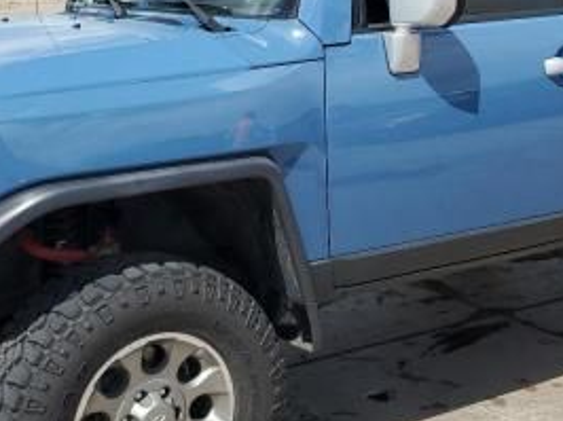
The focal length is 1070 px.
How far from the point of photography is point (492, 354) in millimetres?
4572

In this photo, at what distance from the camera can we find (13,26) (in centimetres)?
366

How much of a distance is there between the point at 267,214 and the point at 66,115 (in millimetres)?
713

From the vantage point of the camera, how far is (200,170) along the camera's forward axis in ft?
9.41

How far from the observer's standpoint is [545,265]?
5.78m

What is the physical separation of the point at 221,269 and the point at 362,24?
2.84 ft

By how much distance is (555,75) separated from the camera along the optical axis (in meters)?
3.53

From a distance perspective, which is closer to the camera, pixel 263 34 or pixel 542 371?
pixel 263 34

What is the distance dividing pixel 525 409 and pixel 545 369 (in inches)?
17.2

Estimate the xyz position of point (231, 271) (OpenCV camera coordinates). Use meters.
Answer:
(-0.16, 0.19, 3.34)

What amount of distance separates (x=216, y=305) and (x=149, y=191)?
0.38 metres

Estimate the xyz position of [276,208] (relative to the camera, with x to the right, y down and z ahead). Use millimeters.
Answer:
(-15, -7, 3039)

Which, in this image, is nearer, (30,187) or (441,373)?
(30,187)

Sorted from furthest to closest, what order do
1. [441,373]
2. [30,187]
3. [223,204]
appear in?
1. [441,373]
2. [223,204]
3. [30,187]

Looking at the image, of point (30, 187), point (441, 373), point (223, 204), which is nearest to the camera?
point (30, 187)

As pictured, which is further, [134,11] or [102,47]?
[134,11]

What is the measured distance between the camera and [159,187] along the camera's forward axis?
2.82 meters

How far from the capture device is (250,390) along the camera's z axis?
120 inches

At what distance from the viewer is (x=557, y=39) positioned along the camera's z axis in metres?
3.56

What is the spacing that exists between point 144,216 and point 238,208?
0.29 metres

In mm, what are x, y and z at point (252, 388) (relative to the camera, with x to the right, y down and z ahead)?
(-81, 506, 3052)

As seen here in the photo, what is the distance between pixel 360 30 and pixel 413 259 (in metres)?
0.76

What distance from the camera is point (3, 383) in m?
2.73
